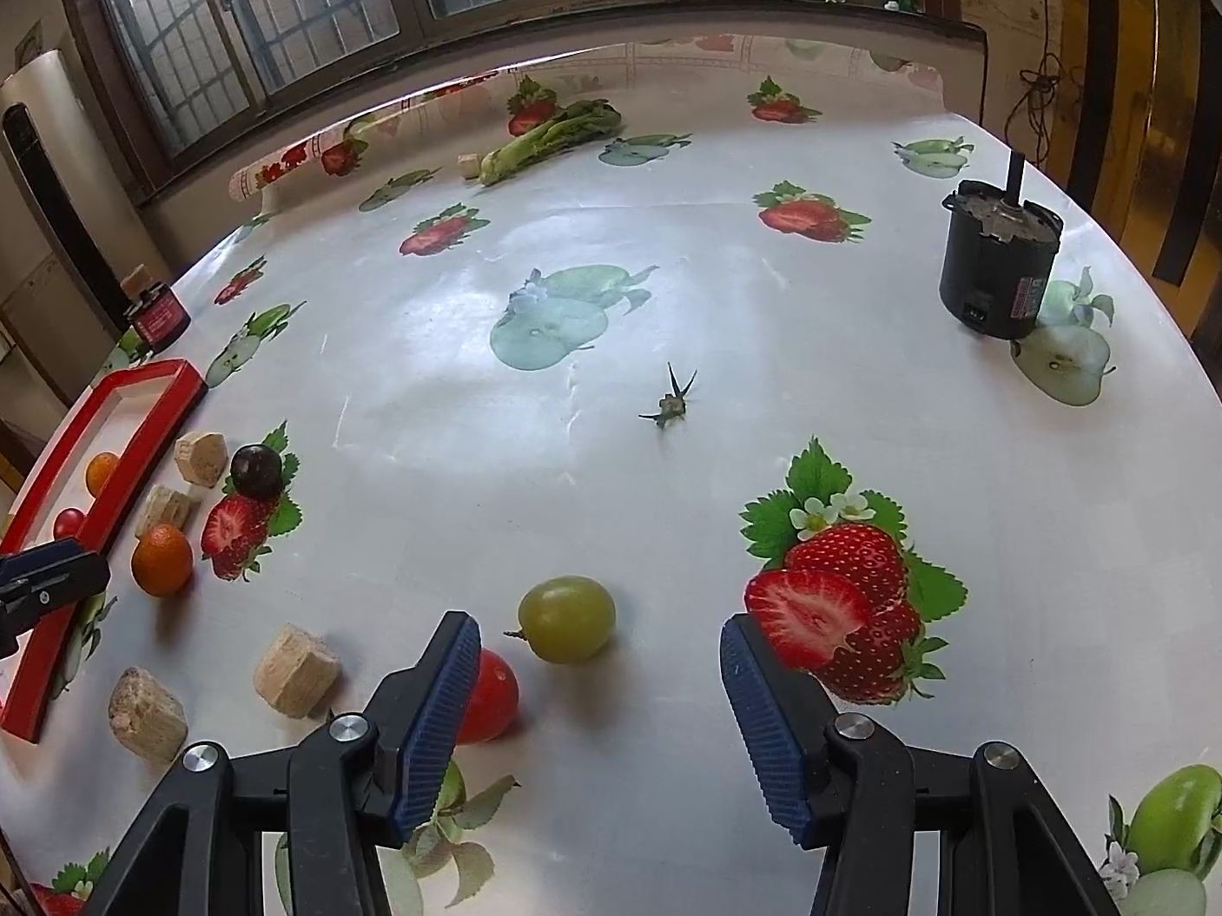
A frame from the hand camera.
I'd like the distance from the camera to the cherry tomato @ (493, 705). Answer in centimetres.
13.4 centimetres
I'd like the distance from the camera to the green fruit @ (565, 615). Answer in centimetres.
14.4 centimetres
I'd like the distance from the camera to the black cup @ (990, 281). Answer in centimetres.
18.3 centimetres
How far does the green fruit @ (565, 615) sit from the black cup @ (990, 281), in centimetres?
23.2 centimetres
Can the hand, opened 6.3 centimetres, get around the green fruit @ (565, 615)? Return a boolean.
true
